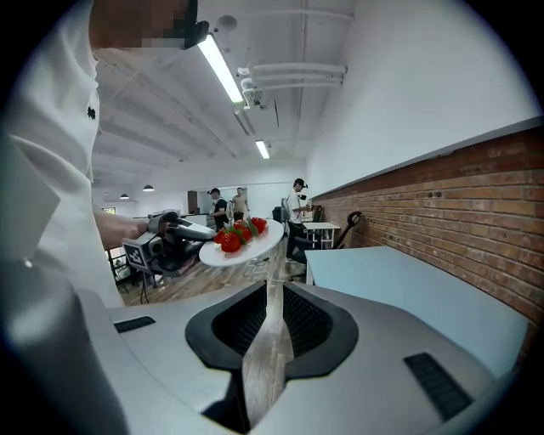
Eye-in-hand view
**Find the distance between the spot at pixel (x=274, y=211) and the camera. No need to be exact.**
About 4.3 meters from the camera.

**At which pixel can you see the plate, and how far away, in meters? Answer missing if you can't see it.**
(x=254, y=246), 0.2 meters

